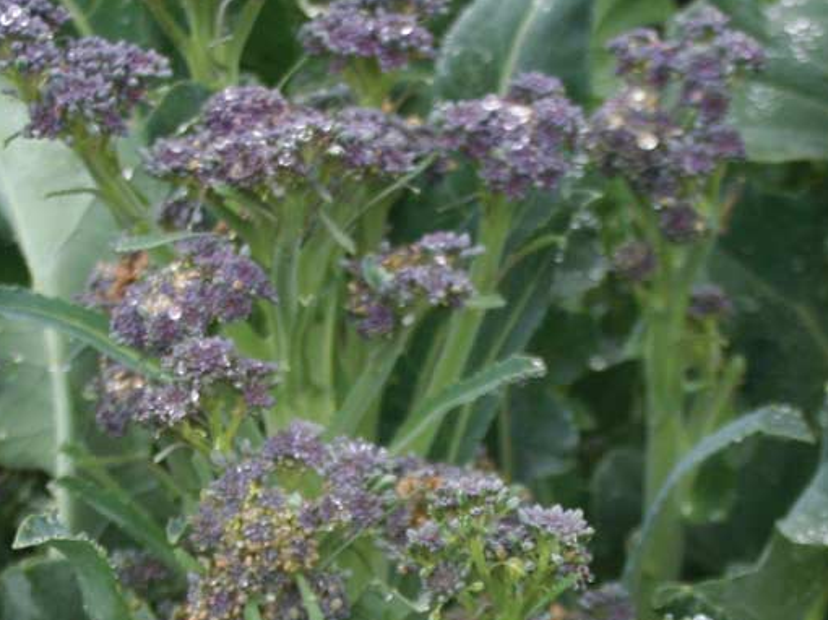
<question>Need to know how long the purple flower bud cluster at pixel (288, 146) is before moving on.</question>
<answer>roughly 6.8 cm</answer>
